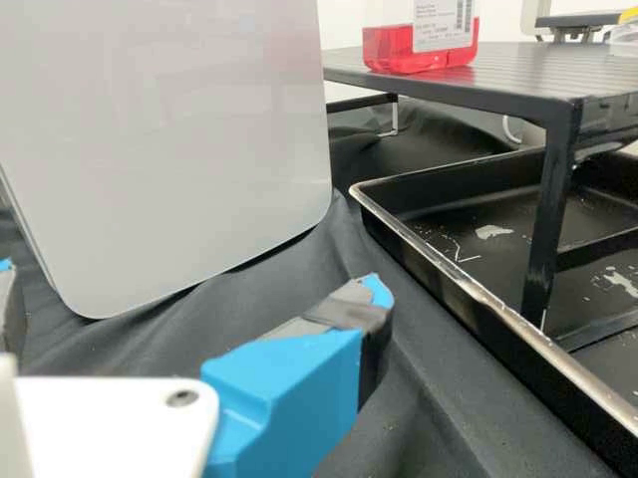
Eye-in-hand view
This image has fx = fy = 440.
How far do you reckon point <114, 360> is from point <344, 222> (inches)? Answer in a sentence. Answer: Measured in 3D, the distance from point <114, 360> to point <344, 222> is 8.8 inches.
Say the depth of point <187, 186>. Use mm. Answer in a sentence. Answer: The distance from the camera to point <187, 186> is 354 millimetres.
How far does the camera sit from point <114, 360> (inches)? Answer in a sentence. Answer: The distance between the lens and point <114, 360> is 12.0 inches.
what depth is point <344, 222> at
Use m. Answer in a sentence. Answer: From where the picture was taken, point <344, 222> is about 0.422 metres away.
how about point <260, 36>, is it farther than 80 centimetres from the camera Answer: No
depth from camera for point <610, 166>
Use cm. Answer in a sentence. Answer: The distance from the camera to point <610, 166> is 46.1 centimetres.
